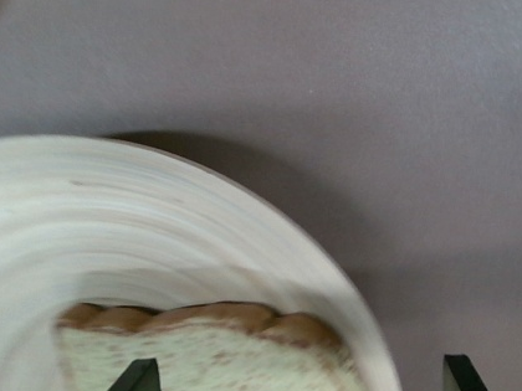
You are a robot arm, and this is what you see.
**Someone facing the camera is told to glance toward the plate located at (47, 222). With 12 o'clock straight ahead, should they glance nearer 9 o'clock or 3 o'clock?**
3 o'clock

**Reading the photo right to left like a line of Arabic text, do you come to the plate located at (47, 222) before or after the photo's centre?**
After

